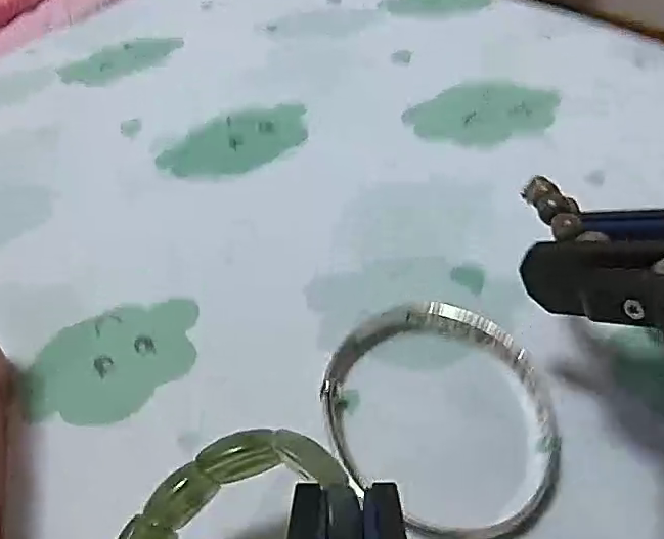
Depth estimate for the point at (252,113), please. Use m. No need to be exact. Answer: 0.28 metres
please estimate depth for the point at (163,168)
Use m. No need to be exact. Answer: 0.26 metres
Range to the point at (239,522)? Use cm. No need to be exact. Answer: 15 centimetres
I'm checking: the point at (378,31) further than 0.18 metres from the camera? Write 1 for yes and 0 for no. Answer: 1
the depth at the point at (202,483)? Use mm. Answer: 122 millimetres
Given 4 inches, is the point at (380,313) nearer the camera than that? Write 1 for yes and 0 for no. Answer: 0
